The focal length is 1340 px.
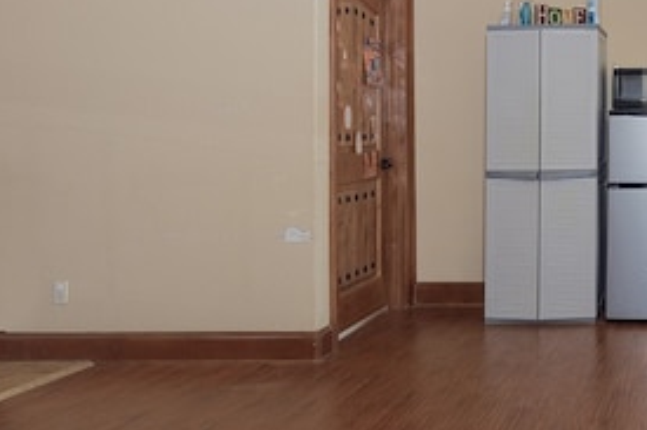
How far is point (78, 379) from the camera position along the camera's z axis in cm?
635

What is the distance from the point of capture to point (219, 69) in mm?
6641

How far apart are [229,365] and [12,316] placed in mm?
1169

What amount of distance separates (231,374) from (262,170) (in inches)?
40.0

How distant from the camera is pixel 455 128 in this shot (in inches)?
336

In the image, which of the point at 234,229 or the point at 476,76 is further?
the point at 476,76

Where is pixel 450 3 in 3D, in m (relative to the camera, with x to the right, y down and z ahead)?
(0.81, -1.35, 8.50)

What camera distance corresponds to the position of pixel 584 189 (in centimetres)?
777

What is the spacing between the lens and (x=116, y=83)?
22.1ft

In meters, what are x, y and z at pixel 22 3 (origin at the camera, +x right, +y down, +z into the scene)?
(-1.51, -1.07, 6.77)

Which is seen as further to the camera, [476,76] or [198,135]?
[476,76]

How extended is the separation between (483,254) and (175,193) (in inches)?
96.7

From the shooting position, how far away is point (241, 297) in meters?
6.71

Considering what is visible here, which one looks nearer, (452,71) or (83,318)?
(83,318)

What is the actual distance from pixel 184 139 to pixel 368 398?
1.70m

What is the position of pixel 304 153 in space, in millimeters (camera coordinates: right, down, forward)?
(-91, -302, 6591)

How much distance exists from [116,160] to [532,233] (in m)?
2.55

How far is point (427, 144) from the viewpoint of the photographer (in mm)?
8575

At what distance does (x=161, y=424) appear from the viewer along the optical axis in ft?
17.7

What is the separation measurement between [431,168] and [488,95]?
2.92ft

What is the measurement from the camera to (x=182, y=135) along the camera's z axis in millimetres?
6698
